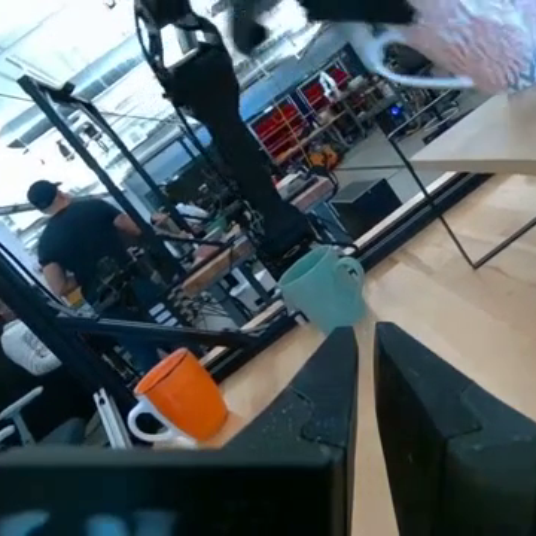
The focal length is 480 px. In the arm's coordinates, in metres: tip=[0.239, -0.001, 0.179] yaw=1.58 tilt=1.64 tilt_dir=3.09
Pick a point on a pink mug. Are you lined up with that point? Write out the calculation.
Pink mug: pixel (493, 39)
Spot straight below the gripper: below the picture
Error right in the picture ≈ 0.173 m
Error up in the picture ≈ 0.300 m
Picture right, in the arm's axes = (cos(yaw), sin(yaw)) = (cos(1.58), sin(1.58)) = (-0.009, 1.000)
Picture up, in the arm's axes = (-sin(yaw), cos(yaw)) = (-1.000, -0.009)
Move = error right × picture right + error up × picture up = 0.173 × (-0.009, 1.000) + 0.300 × (-1.000, -0.009) = (-0.302, 0.170) m
Target = tip + move = (0.239, -0.001) + (-0.302, 0.170) = (-0.063, 0.169) m
Distance to move = √((-0.302)² + 0.170²) = 0.347 m
Lined up (within 0.02 m)? 0.347 ≥ 0.02, so no
